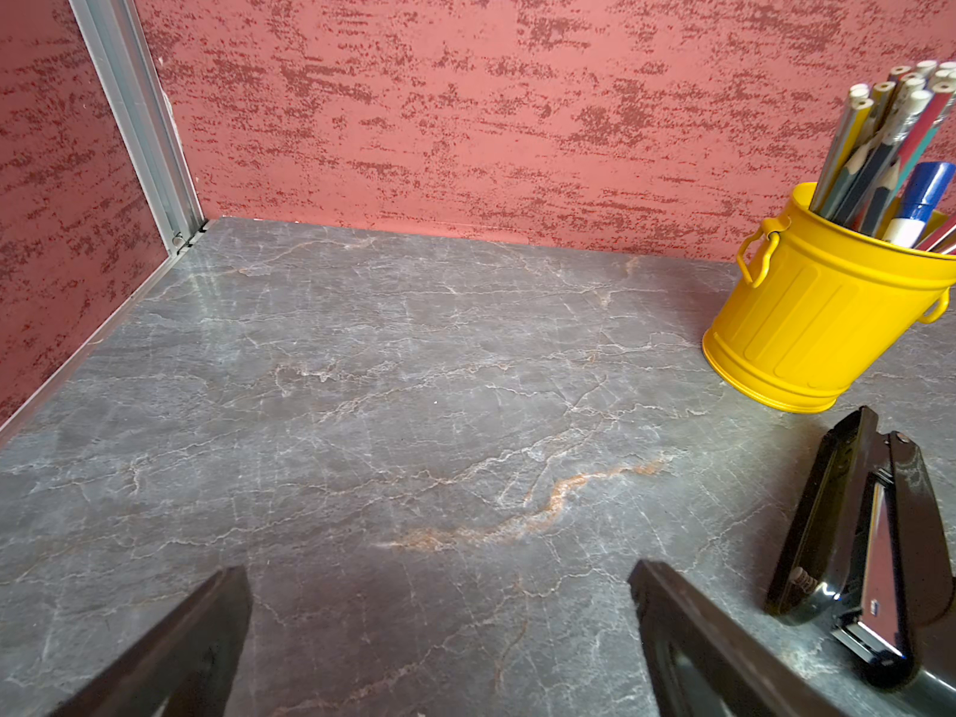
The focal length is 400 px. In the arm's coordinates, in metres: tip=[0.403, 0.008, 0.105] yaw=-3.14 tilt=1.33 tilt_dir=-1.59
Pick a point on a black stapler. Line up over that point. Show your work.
Black stapler: pixel (862, 573)
Going straight down, the gripper lands at: (423, 691)
Gap right in the image ~ 0.194 m
Gap up in the image ~ 0.037 m
Image right, in the arm's axes = (cos(yaw), sin(yaw)) = (cos(-3.14), sin(-3.14)) = (-1.000, -0.002)
Image up, in the arm's axes = (-sin(yaw), cos(yaw)) = (0.002, -1.000)
Move = gap right * image right + gap up * image up = 0.194 * (-1.000, -0.002) + 0.037 * (0.002, -1.000) = (-0.194, -0.037) m
Target = tip + move = (0.403, 0.008) + (-0.194, -0.037) = (0.209, -0.029) m
Length of the move = sqrt((-0.194)**2 + (-0.037)**2) = 0.197 m
Lined up before the move (within 0.02 m)? 0.197 >= 0.02, so no
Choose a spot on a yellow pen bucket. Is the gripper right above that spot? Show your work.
Yellow pen bucket: pixel (830, 294)
Going straight down, the gripper lands at: (423, 691)
Gap right in the image ~ 0.226 m
Gap up in the image ~ 0.159 m
Image right, in the arm's axes = (cos(yaw), sin(yaw)) = (cos(-3.14), sin(-3.14)) = (-1.000, -0.002)
Image up, in the arm's axes = (-sin(yaw), cos(yaw)) = (0.002, -1.000)
Move = gap right * image right + gap up * image up = 0.226 * (-1.000, -0.002) + 0.159 * (0.002, -1.000) = (-0.226, -0.159) m
Target = tip + move = (0.403, 0.008) + (-0.226, -0.159) = (0.177, -0.151) m
Length of the move = sqrt((-0.226)**2 + (-0.159)**2) = 0.276 m
Lined up (within 0.02 m)? 0.276 >= 0.02, so no
